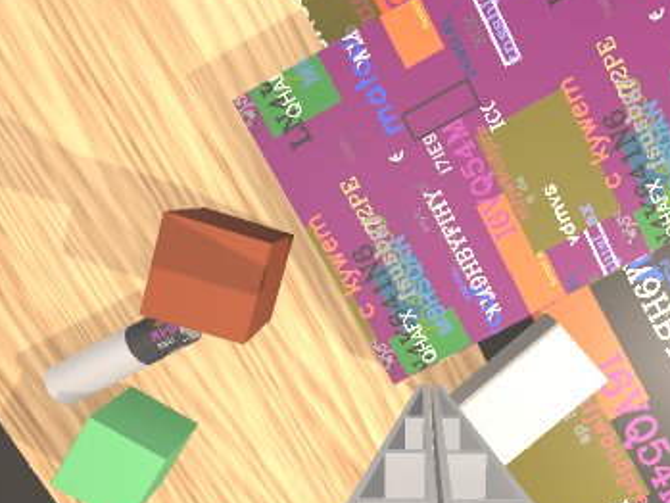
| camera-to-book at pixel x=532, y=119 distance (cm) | 22.0 |
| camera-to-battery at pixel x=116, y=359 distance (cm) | 26.2 |
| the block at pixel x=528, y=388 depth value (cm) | 23.4 |
